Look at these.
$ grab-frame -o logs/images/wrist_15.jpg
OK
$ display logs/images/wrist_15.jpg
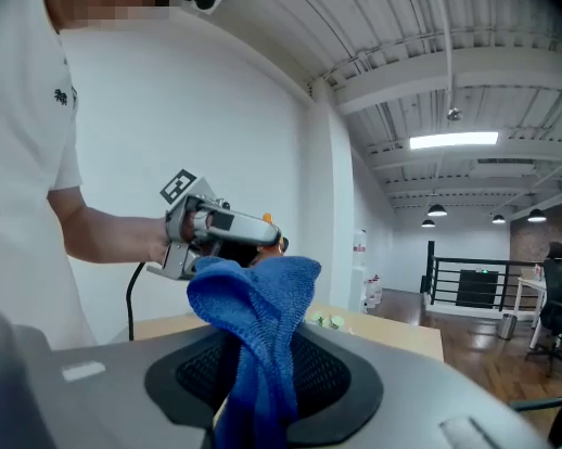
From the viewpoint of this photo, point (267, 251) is 6.8 inches away.
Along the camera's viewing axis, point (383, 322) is 25.9 inches out.
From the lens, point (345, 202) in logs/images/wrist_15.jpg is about 60.5 inches away.
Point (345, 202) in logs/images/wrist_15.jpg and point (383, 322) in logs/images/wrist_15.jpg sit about 44.1 inches from each other.
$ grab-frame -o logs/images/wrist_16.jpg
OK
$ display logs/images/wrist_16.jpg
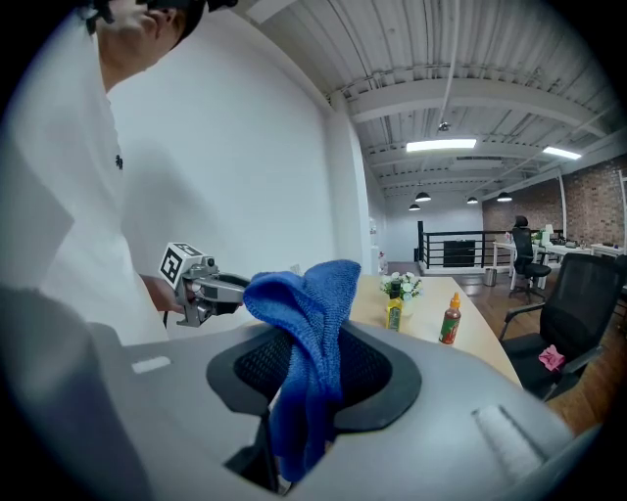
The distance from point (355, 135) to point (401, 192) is 176.9 inches.
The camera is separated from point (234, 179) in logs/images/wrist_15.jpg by 37.9 inches.
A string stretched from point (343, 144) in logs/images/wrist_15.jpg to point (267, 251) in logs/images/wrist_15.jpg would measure 72.4 inches.
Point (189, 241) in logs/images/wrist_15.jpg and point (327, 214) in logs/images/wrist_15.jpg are 50.5 inches apart.
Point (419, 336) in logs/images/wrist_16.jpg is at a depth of 16.3 inches.
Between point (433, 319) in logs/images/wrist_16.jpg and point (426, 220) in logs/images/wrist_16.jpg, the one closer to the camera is point (433, 319) in logs/images/wrist_16.jpg.
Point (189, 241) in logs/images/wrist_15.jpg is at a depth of 7.5 inches.
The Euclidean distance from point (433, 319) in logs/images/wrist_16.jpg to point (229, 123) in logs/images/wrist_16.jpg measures 51.5 inches.
